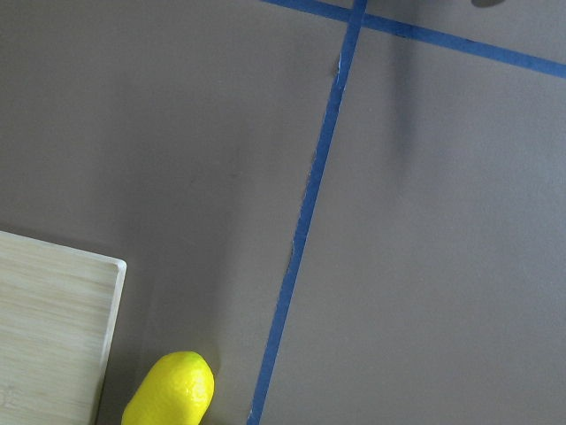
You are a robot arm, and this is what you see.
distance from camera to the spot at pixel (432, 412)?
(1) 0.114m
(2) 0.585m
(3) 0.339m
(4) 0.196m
(3)
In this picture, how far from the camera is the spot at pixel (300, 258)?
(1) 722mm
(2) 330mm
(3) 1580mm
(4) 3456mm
(2)
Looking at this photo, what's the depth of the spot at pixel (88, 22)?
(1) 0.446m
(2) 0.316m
(2)
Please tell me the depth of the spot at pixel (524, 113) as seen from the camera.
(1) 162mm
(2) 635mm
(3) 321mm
(3)
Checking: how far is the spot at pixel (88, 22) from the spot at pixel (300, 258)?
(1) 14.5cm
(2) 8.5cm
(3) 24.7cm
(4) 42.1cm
(3)
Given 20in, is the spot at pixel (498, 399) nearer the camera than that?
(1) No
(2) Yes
(2)
